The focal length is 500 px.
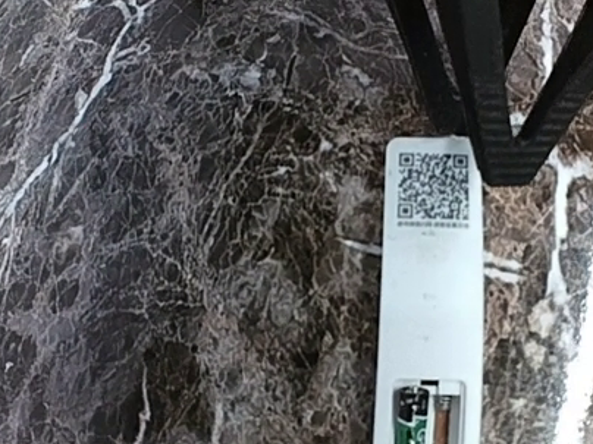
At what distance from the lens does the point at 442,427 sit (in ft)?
0.489

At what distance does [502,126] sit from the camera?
0.123 meters

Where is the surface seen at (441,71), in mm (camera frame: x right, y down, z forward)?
(46, -49, 154)

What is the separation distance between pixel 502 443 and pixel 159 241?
0.527 feet

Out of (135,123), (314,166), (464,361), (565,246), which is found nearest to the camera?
(464,361)

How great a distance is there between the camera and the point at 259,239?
20.4 centimetres

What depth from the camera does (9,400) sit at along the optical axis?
20.6 cm

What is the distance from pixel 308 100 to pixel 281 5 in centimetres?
6.1

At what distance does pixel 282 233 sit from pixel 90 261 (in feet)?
0.298

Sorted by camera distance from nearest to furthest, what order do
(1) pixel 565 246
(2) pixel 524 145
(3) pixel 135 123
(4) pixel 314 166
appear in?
(2) pixel 524 145 → (1) pixel 565 246 → (4) pixel 314 166 → (3) pixel 135 123

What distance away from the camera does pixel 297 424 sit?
179 mm

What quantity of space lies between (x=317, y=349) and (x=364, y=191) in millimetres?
65

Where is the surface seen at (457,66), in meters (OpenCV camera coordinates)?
(0.039, -0.039, 0.117)

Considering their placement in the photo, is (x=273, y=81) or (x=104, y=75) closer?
(x=273, y=81)

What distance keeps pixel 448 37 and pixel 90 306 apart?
181 mm

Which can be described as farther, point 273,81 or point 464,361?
point 273,81

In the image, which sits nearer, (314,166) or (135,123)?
(314,166)

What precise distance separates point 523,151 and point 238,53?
15.4 centimetres

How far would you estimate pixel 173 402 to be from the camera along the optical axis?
0.191 metres

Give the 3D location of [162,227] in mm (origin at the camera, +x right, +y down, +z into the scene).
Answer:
(-58, 3, 215)

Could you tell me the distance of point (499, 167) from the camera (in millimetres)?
131

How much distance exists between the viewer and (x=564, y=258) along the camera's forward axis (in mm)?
176

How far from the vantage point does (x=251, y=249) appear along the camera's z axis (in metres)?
0.203
